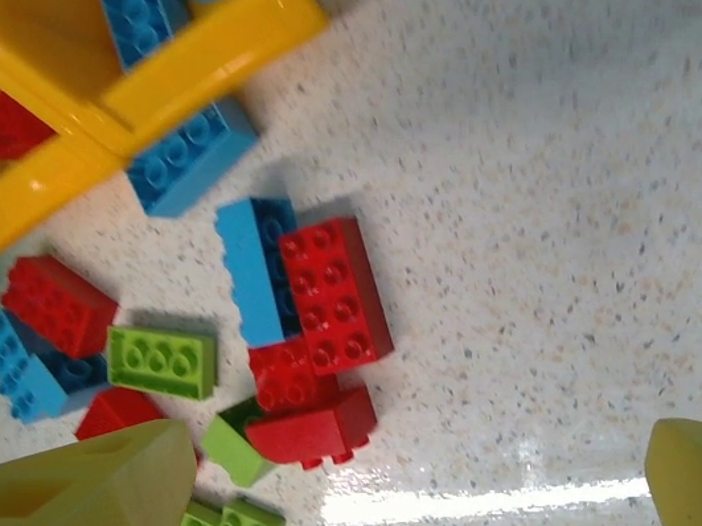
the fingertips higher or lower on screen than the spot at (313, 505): higher
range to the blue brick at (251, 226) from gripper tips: 15.1 centimetres
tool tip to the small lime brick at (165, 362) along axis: 14.5 centimetres
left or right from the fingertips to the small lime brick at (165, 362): left
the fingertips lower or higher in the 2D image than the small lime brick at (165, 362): lower
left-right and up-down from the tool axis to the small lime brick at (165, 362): left 12.9 centimetres and down 9.7 centimetres
